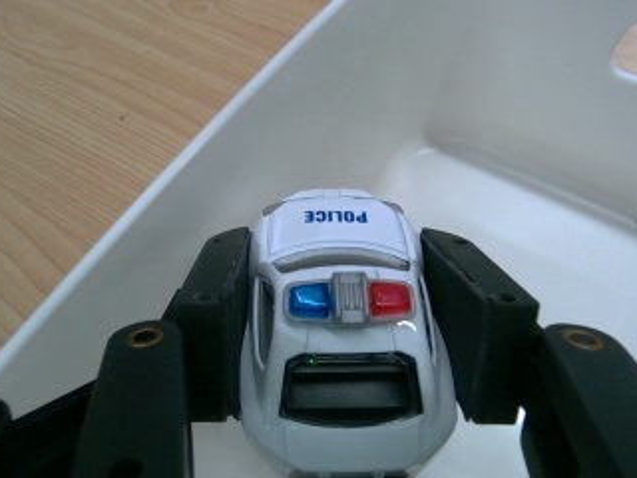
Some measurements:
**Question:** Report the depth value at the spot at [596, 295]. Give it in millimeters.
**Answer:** Somewhere near 166 millimeters.

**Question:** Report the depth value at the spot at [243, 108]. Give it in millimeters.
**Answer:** Somewhere near 104 millimeters.

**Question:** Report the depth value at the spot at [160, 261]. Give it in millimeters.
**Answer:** Somewhere near 104 millimeters.

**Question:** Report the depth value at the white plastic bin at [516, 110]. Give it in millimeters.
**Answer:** Somewhere near 170 millimeters.

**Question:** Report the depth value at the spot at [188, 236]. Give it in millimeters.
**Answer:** Somewhere near 108 millimeters.

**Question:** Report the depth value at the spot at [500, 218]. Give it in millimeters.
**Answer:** Somewhere near 183 millimeters.

